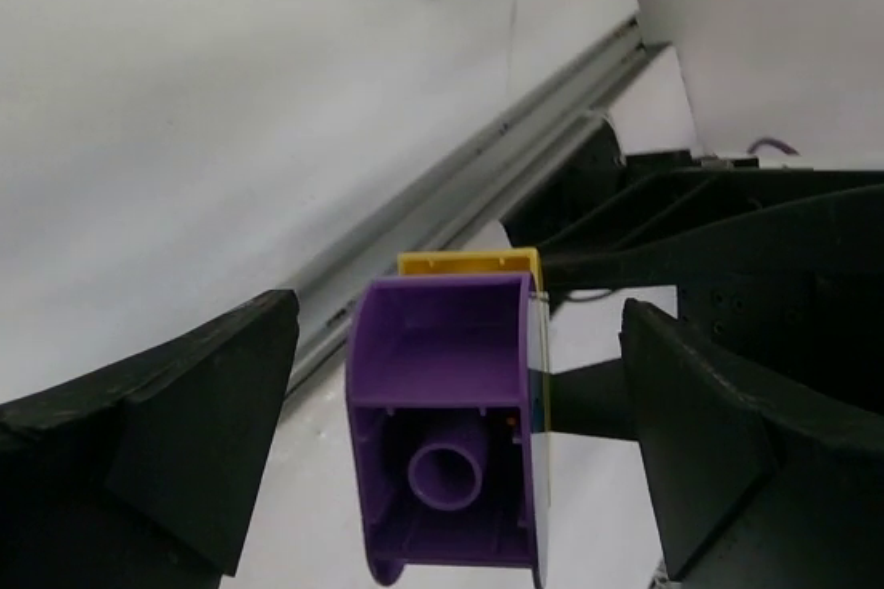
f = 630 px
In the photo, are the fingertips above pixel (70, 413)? yes
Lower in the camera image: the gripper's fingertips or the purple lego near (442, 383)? the purple lego near (442, 383)
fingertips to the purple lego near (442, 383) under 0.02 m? no
